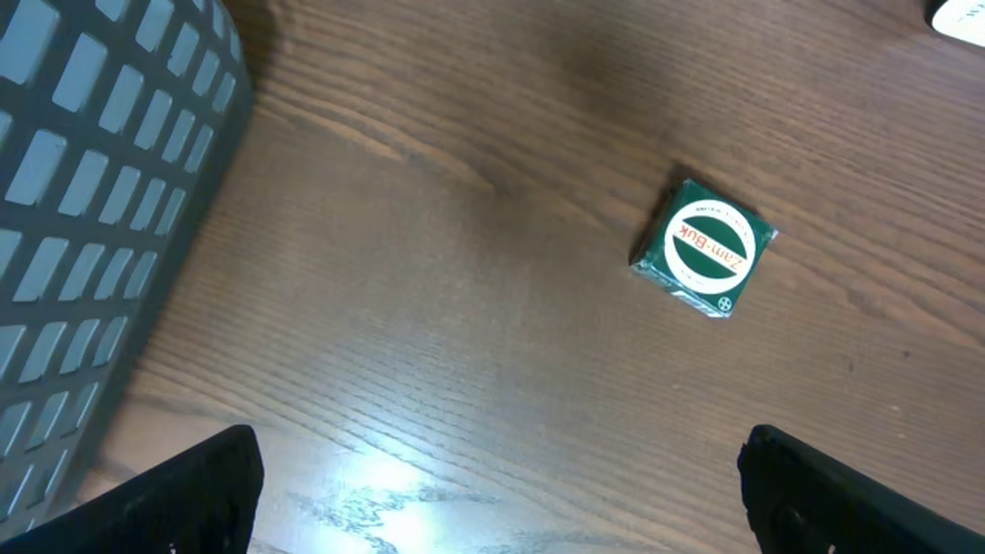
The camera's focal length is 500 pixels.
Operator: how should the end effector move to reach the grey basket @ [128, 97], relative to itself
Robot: 146 millimeters to the left, then 50 millimeters up, then 137 millimeters forward
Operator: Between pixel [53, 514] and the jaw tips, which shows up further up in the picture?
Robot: the jaw tips
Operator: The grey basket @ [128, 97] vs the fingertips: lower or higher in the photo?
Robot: higher
